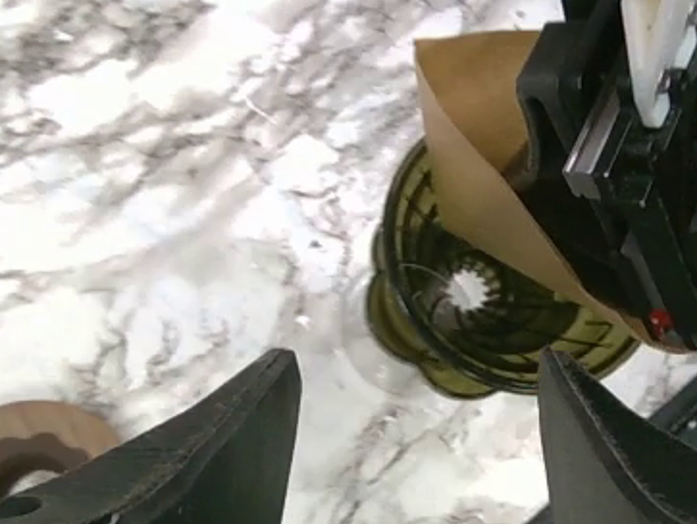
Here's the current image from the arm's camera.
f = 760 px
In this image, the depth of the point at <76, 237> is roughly 452 millimetres.
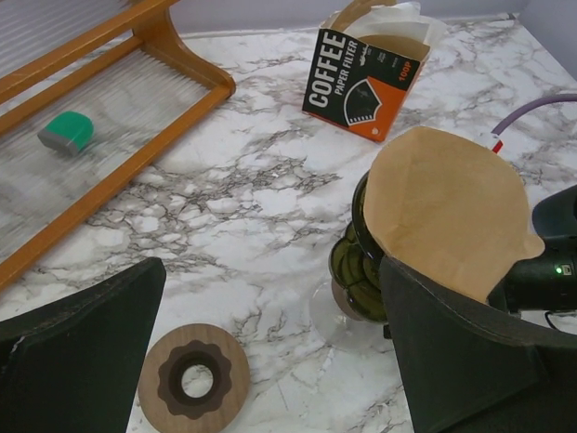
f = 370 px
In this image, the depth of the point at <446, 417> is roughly 89 millimetres.
